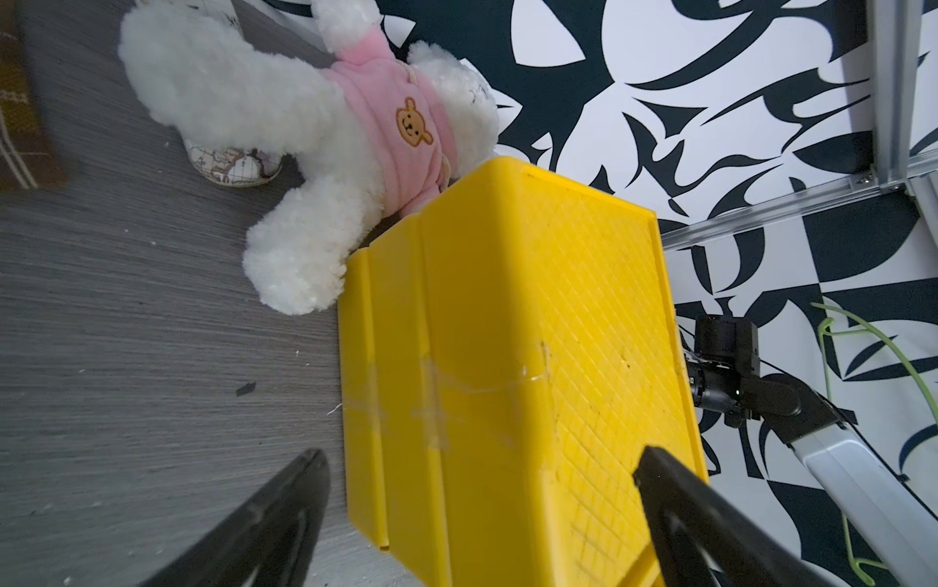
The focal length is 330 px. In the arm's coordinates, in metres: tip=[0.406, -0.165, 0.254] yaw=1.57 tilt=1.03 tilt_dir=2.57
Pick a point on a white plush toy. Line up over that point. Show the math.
White plush toy: pixel (386, 127)
Where the gripper would land: (282, 428)
Error right in the picture ≈ 0.019 m
Error up in the picture ≈ 0.224 m
Picture right, in the arm's axes = (cos(yaw), sin(yaw)) = (cos(1.57), sin(1.57)) = (0.001, 1.000)
Picture up, in the arm's axes = (-sin(yaw), cos(yaw)) = (-1.000, 0.001)
Move = error right × picture right + error up × picture up = 0.019 × (0.001, 1.000) + 0.224 × (-1.000, 0.001) = (-0.224, 0.019) m
Target = tip + move = (0.406, -0.165) + (-0.224, 0.019) = (0.182, -0.146) m
Distance to move = √((-0.224)² + 0.019²) = 0.225 m
Already lined up (within 0.02 m)? 0.225 ≥ 0.02, so no
